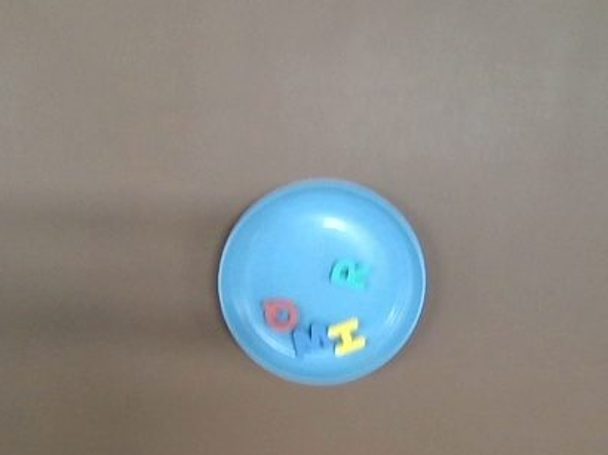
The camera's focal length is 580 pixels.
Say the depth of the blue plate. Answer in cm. Around 56.8 cm
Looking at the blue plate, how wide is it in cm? Around 19.7 cm
